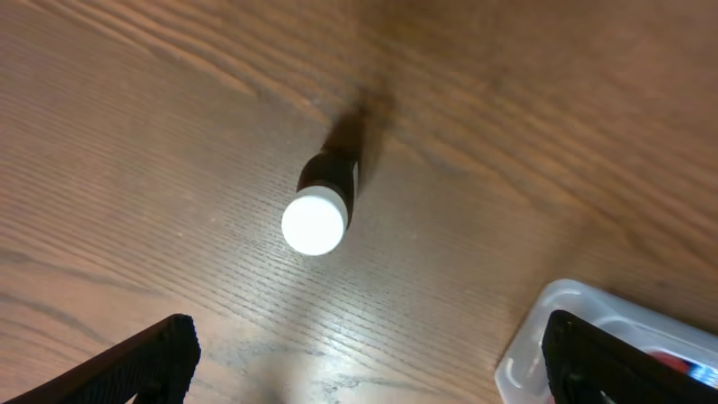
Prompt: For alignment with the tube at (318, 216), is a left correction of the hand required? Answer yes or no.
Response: yes

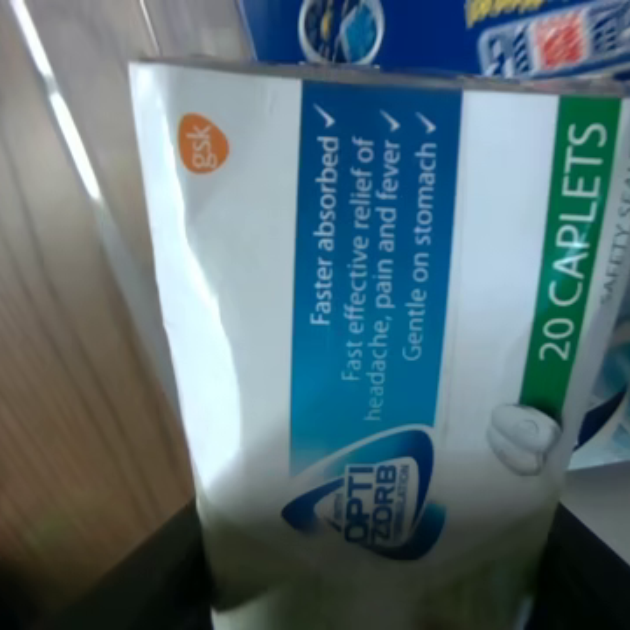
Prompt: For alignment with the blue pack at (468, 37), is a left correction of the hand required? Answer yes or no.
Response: no

